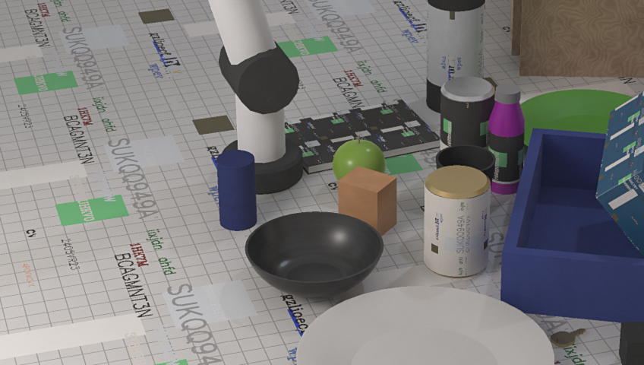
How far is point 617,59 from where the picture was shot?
2.52 metres

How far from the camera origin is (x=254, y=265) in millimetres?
2025

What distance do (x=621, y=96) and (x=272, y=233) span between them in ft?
1.93

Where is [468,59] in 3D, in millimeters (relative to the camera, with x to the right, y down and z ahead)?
(193, -161, 2403)

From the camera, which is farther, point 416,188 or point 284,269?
point 416,188

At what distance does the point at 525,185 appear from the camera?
211.3 centimetres

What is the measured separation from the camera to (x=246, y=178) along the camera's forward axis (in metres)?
2.15

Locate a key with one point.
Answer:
(566,338)

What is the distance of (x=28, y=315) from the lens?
6.654ft

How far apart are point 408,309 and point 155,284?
0.29m

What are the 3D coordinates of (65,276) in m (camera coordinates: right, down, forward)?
(-0.294, 0.108, 2.098)

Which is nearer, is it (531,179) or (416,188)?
(531,179)

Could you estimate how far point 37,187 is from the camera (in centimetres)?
228.5

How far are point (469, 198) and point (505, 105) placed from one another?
0.21 metres

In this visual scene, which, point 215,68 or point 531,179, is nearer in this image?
point 531,179

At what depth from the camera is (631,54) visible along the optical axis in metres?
2.51

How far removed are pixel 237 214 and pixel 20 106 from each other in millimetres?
465

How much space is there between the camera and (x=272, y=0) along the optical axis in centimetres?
278.9

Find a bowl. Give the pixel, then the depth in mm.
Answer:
(314,252), 2118 mm
